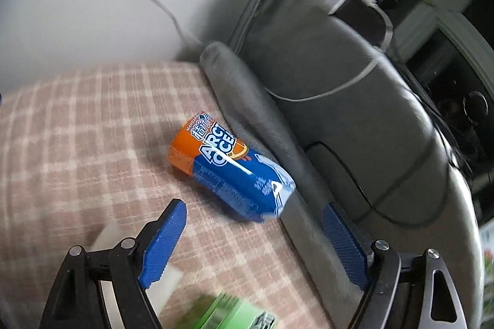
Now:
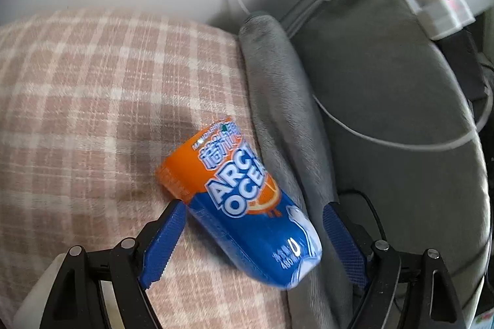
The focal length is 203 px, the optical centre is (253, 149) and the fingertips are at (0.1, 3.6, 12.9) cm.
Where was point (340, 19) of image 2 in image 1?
[268, 26]
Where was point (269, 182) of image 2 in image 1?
[239, 142]
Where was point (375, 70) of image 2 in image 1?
[300, 53]
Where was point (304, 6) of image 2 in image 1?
[242, 25]
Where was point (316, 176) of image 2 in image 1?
[277, 139]
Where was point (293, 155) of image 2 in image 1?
[259, 131]
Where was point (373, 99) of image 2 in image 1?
[304, 73]
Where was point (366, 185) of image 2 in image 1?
[321, 134]
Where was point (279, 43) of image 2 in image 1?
[229, 58]
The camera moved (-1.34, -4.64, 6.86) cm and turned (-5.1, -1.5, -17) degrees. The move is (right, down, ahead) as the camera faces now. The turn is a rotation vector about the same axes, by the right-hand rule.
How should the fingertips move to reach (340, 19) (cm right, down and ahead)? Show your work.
Match in image 1: (268, 26)
Lens distortion: too large to triangulate
Depth ≈ 18.3 cm
Right of the camera ≈ 10.0 cm
Down from the camera ≈ -14.9 cm
Offset = (right, down, depth) − fingertips = (10.0, -14.9, 18.3) − (0.1, 3.6, 12.9) = (9.9, -18.5, 5.4) cm
Between the fingers? no
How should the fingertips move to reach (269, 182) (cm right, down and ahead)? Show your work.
Match in image 1: (239, 142)
Lens distortion: small
With the camera's turn undone = (239, 142) rotated by (5.1, 1.5, 17) degrees = (250, 121)
Parallax in y = 121 − 182 = -61 px
Pixels from centre = 121 − 149 = -28 px
Depth = (focal length × move down − pixels from centre × move ahead) / parallax = (203 × (-4.64) − (-28) × 6.86) / (-61) = (-941.92 − (-192.08)) / (-61) = -749.84 / (-61) = 12.3 cm
Right of the camera = (x − centre x) × depth / focal length = (269 − 253) × 12.3 / 203 = 1.0 cm
Down from the camera = (y − centre y) × depth / focal length = (182 − 149) × 12.3 / 203 = 2.0 cm
Offset = (right, down, depth) − fingertips = (1.0, 2.0, 12.3) − (0.1, 3.6, 12.9) = (0.9, -1.6, -0.6) cm
Between the fingers? maybe
